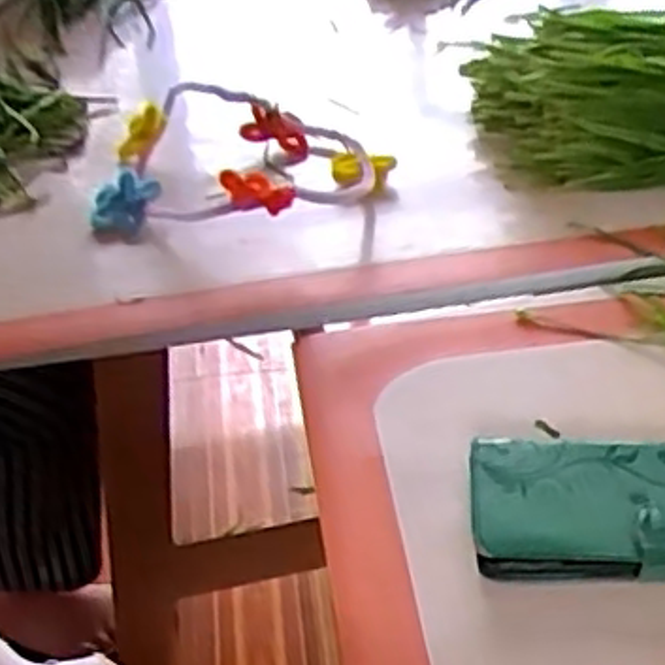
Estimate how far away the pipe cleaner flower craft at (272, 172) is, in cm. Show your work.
Edge pixels: (90, 212), (395, 159)
True span ≈ 19.5 cm
Span in pixels = √((395 - 90)² + (212 - 159)²) = 310 px
Focal length ≈ 1060 px
Depth = focal length · true span / span in pixels = 1060 · 19.5 / 310 = 66.7 cm
